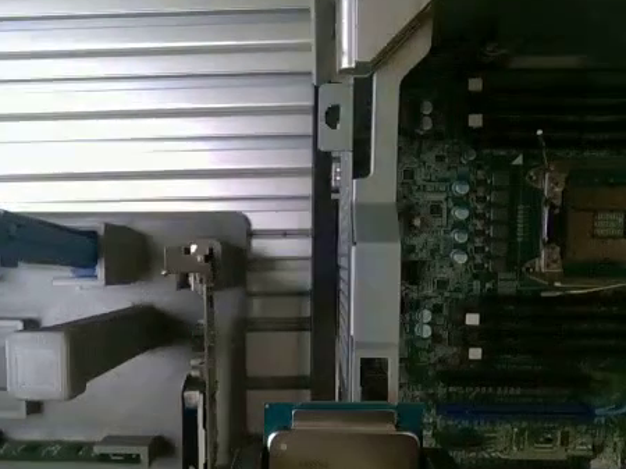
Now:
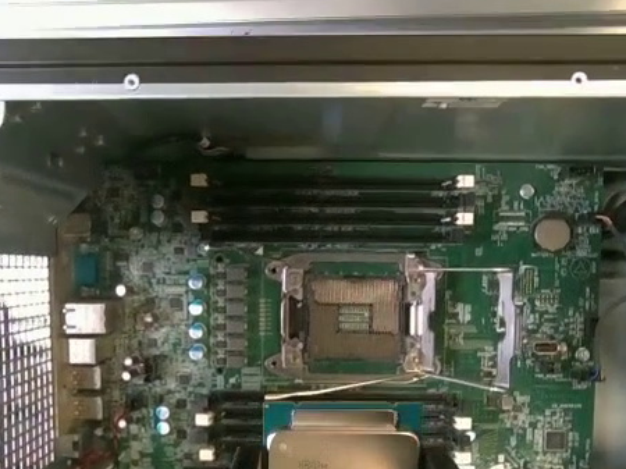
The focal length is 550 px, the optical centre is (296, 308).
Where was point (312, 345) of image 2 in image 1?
[568, 250]
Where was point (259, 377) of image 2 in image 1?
[515, 282]
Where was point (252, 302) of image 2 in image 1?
[512, 208]
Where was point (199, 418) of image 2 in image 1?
[470, 317]
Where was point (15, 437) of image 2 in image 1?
hidden
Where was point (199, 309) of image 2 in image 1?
[466, 214]
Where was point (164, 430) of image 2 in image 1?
[426, 333]
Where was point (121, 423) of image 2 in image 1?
hidden
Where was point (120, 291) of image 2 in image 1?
hidden
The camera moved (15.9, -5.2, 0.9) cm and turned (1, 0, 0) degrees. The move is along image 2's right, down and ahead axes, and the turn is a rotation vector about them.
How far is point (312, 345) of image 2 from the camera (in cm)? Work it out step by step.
In image 1: (568, 250)
Lens distortion: small
Corrected for the turn = (568, 250) rotated by (-1, 0, 0) degrees = (568, 260)
Parallax in x = 568 − 312 = 256 px
Pixels from centre = 568 − 296 = 272 px
Depth = (focal length × move right − pixels from centre × move ahead) ÷ parallax = (550 × 15.9 − 272 × 0.9) ÷ 256 = (8745 − 244.8) ÷ 256 = 8500.2 ÷ 256 = 33.2 cm
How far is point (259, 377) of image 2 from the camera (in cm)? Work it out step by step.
In image 1: (515, 282)
Lens distortion: small
Corrected for the turn = (515, 282) rotated by (-1, 0, 0) degrees = (515, 292)
Parallax in x = 515 − 259 = 256 px
Pixels from centre = 515 − 296 = 219 px
Depth = (focal length × move right − pixels from centre × move ahead) ÷ parallax = (550 × 15.9 − 219 × 0.9) ÷ 256 = (8745 − 197.1) ÷ 256 = 8547.9 ÷ 256 = 33.4 cm
